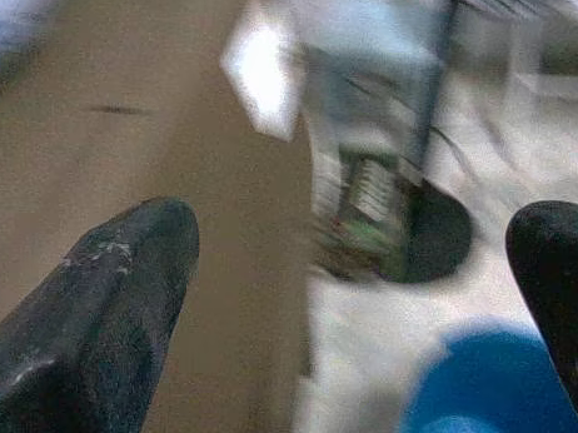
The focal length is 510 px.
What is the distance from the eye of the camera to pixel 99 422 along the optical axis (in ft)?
0.216

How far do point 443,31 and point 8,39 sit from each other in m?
0.609

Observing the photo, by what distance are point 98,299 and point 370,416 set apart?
2.721 feet

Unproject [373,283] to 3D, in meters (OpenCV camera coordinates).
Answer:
(0.161, 0.125, 0.965)

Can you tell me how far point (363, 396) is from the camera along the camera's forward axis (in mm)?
840

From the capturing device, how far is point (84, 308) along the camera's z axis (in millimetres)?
65

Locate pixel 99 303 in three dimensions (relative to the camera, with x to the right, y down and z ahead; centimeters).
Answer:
(-2.4, 1.1, 6.6)

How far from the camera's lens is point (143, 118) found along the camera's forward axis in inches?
7.34

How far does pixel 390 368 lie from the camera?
2.825 ft

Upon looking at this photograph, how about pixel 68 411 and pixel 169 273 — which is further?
pixel 169 273

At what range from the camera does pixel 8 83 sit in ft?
0.706

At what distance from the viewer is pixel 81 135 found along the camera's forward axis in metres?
0.184

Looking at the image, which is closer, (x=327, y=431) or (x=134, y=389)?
(x=134, y=389)

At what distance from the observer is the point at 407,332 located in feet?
2.953

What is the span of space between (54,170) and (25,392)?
13.0 centimetres

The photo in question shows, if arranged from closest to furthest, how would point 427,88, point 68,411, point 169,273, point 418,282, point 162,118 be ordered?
1. point 68,411
2. point 169,273
3. point 162,118
4. point 427,88
5. point 418,282

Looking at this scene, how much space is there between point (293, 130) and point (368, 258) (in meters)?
0.591

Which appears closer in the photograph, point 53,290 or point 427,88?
point 53,290

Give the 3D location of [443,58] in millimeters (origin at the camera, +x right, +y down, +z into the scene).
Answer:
(234, -240, 743)

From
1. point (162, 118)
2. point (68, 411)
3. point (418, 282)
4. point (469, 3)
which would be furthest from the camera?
point (418, 282)

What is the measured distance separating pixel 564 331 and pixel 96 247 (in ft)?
0.243

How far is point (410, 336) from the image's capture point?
894 mm
